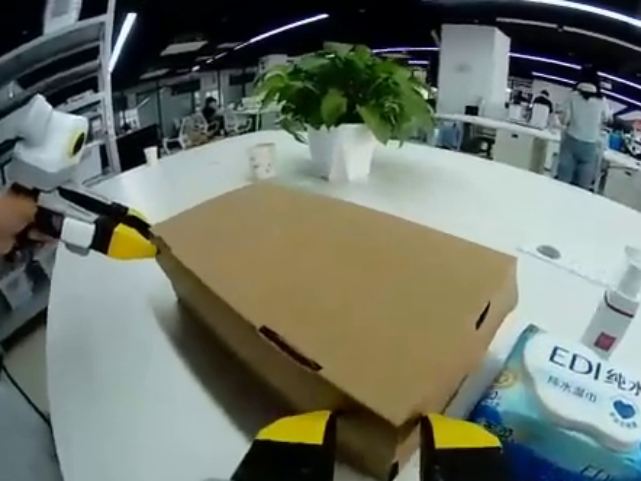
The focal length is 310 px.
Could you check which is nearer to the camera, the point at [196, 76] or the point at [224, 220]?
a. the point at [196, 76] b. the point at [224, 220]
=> b.
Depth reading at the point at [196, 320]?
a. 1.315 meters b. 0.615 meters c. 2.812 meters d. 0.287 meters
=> d.
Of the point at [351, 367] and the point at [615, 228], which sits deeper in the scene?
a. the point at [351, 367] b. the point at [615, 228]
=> b.
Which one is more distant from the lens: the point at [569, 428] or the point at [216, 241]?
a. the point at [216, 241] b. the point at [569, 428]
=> a.
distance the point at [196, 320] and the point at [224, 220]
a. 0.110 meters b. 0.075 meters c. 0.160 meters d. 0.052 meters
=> a.
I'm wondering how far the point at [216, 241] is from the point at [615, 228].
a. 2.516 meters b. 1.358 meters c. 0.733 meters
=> c.
